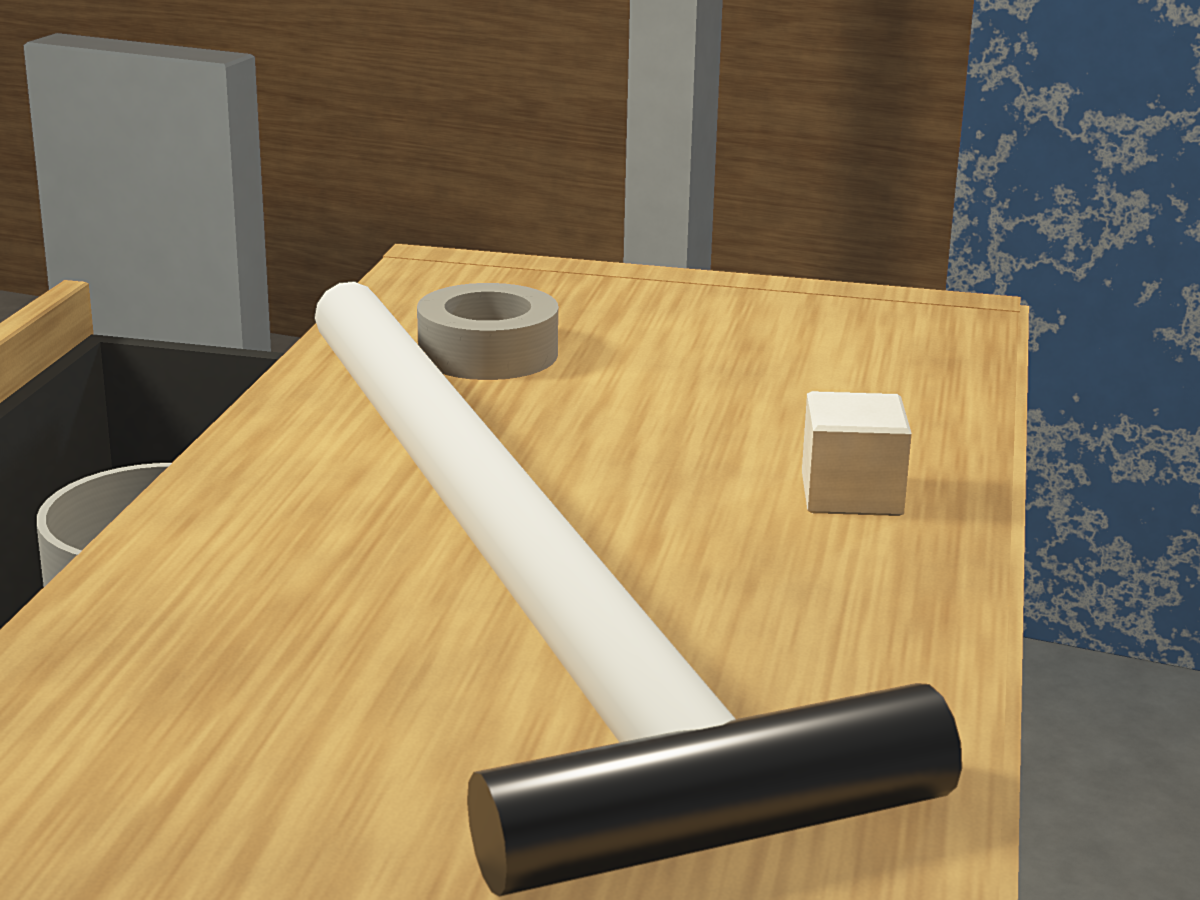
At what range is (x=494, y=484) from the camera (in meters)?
0.542

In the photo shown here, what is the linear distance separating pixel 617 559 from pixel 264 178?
3.766 m

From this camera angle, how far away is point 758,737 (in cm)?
42.0

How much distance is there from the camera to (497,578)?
542 mm

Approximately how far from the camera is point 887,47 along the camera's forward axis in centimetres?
359.3

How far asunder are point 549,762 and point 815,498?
19.6 cm

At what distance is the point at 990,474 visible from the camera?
0.614m

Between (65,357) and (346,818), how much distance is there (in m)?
0.435

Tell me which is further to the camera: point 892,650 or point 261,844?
point 892,650

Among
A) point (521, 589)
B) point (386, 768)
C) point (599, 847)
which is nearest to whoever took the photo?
point (599, 847)

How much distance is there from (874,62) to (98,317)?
1653 millimetres

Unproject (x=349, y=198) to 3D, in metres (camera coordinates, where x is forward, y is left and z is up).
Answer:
(4.133, 0.546, 0.549)

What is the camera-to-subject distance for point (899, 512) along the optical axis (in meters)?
0.583

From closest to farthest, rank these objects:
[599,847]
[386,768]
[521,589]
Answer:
[599,847], [386,768], [521,589]

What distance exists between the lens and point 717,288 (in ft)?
2.553

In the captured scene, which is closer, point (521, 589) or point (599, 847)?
point (599, 847)

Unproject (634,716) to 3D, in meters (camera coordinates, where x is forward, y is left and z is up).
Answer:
(0.440, -0.008, -0.062)

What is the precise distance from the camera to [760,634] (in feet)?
1.691

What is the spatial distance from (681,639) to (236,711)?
120mm

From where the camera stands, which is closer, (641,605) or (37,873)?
(37,873)

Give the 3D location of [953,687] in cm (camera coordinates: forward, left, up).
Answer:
(49.2, -9.2, -6.2)

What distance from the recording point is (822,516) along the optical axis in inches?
22.97

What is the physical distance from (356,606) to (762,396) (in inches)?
7.97
